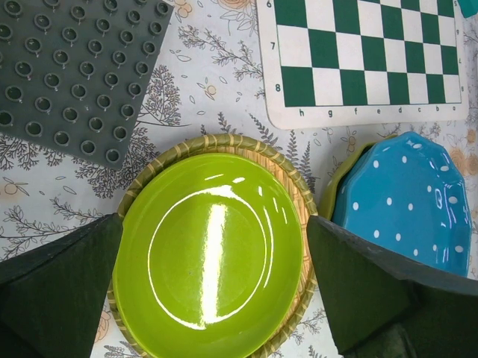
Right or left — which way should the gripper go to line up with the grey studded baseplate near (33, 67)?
left
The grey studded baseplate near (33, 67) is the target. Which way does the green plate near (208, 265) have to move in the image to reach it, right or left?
left
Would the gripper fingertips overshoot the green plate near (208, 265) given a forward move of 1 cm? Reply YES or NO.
NO
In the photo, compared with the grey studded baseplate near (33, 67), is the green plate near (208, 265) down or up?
down
